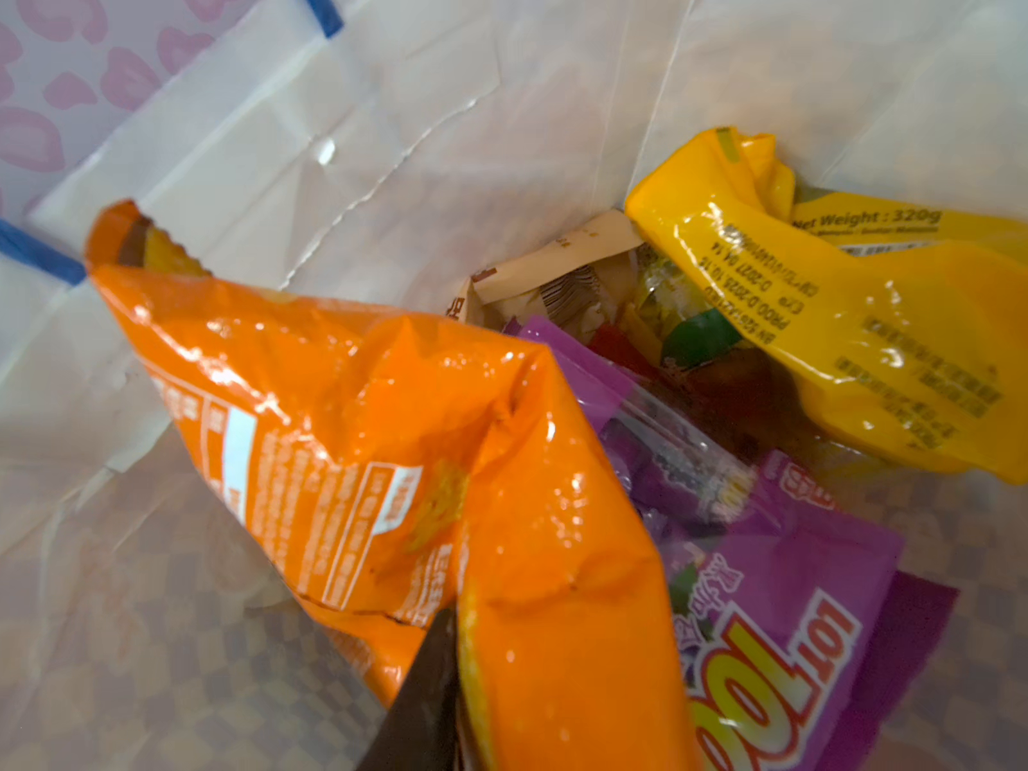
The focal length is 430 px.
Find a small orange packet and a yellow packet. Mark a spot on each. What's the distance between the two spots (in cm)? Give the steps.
Small orange packet: at (389, 437), depth ≈ 6.7 cm
Yellow packet: at (946, 346), depth ≈ 10.9 cm
Difference across the image ≈ 13.1 cm
Depth difference = 10.9 − 6.7 = 4.2 cm
Total distance = √(difference across the image² + depth difference²) = √(13.1² + 4.2²) = 13.8 cm
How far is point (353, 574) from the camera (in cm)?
8.3
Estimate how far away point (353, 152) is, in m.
0.119
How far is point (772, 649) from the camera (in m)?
0.119
